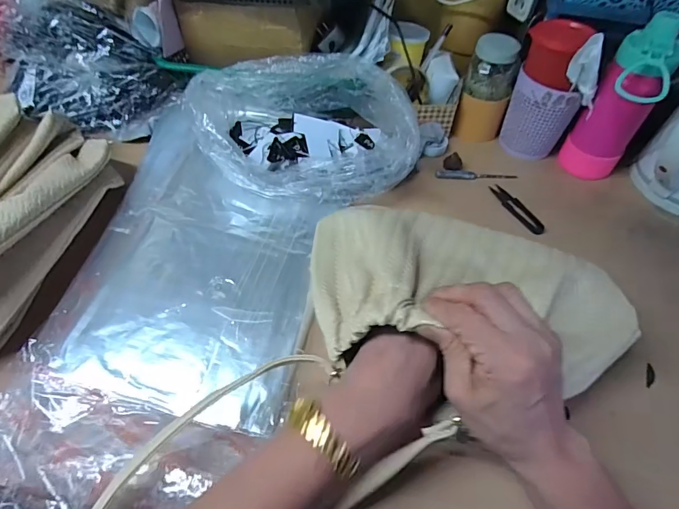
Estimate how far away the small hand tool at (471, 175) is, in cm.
60.6
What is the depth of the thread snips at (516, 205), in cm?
56.8
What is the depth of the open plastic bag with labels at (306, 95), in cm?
55.6
